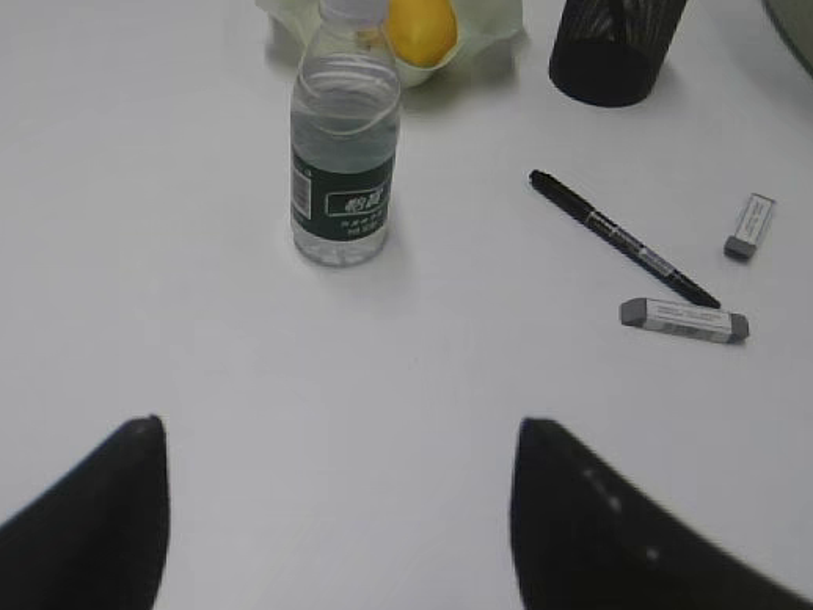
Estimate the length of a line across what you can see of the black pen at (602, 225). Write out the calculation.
Physical size ≈ 13.8 cm
Opposite edges: (530, 173), (716, 308)
Size in the image = √((716 - 530)² + (308 - 173)²) = 230 px
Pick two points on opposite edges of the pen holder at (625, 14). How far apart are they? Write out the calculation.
Physical size ≈ 7.3 cm
Opposite edges: (566, 0), (675, 27)
Size in the image = √((675 - 566)² + (27 - 0)²) = 112 px
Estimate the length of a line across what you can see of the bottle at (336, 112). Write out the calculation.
Physical size ≈ 5.4 cm
Opposite edges: (291, 109), (397, 117)
Size in the image = √((397 - 291)² + (117 - 109)²) = 106 px
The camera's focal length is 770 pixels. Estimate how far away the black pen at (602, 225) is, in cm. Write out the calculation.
Depth = focal length · physical size / size in the image = 770 · 13.8 / 230 = 46.2 cm
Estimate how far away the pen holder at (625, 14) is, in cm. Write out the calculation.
Depth = focal length · physical size / size in the image = 770 · 7.3 / 112 = 50.2 cm
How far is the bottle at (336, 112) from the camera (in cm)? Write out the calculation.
Depth = focal length · physical size / size in the image = 770 · 5.4 / 106 = 39.2 cm
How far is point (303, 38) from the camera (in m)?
0.566
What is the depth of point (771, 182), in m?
0.518
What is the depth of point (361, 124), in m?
0.385
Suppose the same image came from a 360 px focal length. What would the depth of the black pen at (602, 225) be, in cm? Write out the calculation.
Depth = focal length · physical size / size in the image = 360 · 13.8 / 230 = 21.6 cm
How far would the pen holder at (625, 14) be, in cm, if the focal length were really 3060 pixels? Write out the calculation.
Depth = focal length · physical size / size in the image = 3060 · 7.3 / 112 = 199.4 cm
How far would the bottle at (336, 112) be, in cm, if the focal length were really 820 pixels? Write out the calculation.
Depth = focal length · physical size / size in the image = 820 · 5.4 / 106 = 41.8 cm
